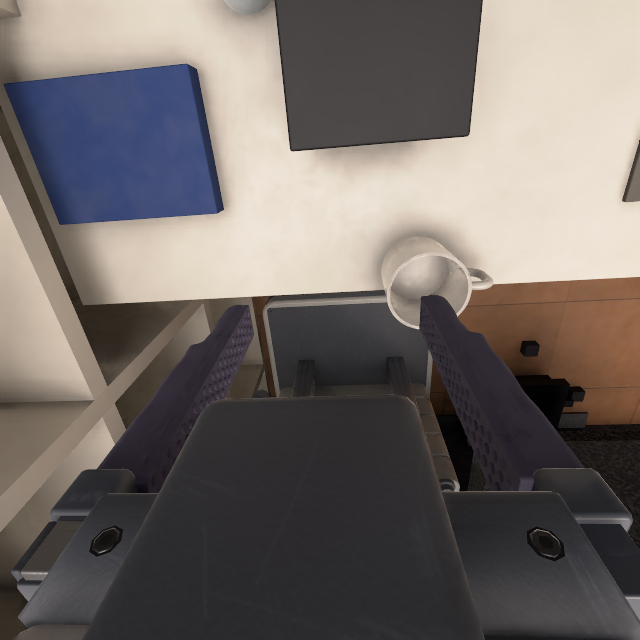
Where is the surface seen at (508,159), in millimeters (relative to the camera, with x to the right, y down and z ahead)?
(233, -198, 430)

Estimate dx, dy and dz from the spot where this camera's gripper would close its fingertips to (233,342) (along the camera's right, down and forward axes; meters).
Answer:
(-0.042, 0.011, -0.027)

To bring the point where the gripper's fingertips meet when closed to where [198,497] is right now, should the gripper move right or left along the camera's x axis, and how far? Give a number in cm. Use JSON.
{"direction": "left", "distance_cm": 2.0}

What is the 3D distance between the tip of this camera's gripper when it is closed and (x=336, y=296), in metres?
0.953

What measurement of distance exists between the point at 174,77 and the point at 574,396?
168.5cm

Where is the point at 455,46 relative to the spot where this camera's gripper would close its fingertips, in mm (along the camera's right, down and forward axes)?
(81, -175, 57)

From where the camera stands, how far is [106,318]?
0.732 metres

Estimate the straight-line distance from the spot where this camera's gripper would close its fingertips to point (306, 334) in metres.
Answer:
0.985

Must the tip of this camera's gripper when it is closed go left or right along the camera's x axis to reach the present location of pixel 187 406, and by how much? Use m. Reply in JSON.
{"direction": "left", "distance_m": 0.046}

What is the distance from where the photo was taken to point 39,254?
40.2 centimetres

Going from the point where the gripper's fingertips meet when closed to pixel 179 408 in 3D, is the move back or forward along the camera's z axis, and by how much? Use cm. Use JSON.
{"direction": "back", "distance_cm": 6.7}

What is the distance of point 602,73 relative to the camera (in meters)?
0.387

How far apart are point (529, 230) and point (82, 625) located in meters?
0.547

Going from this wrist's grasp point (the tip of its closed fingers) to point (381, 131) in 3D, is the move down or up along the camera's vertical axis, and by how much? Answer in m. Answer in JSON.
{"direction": "up", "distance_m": 0.133}

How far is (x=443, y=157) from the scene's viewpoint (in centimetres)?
43.3

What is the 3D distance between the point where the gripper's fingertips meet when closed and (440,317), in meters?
0.050

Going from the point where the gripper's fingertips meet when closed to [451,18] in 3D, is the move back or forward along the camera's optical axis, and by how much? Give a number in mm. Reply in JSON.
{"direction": "forward", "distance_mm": 51}

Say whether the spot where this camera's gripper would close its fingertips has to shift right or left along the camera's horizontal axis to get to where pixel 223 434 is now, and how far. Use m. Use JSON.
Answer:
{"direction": "left", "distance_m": 0.019}

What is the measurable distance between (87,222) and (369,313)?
0.800 metres

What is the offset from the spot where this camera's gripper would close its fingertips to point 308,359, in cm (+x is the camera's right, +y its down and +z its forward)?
(-4.6, 13.8, 102.6)
